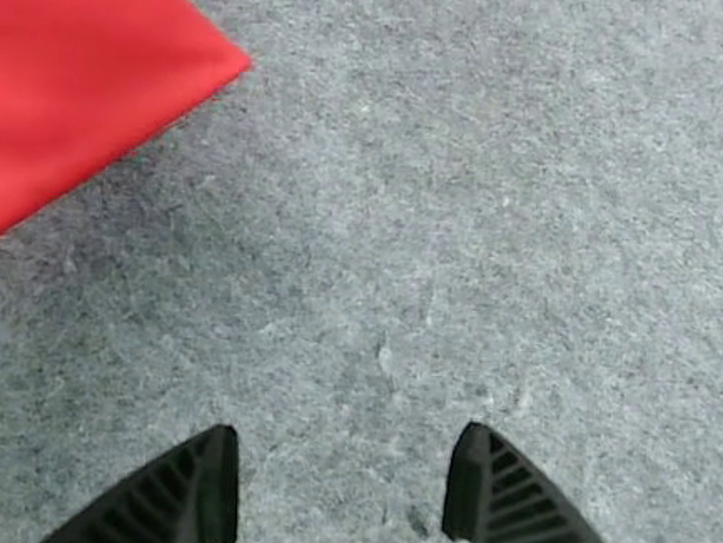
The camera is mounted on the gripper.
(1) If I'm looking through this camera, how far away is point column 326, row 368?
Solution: around 27.5 centimetres
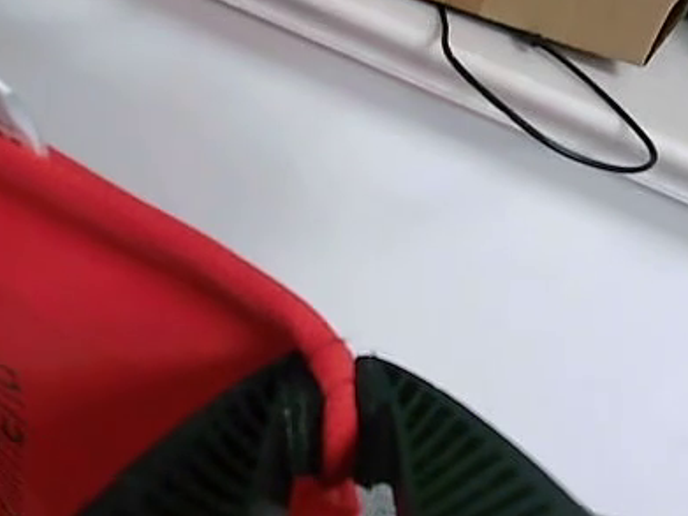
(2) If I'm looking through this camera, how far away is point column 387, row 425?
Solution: around 11.4 centimetres
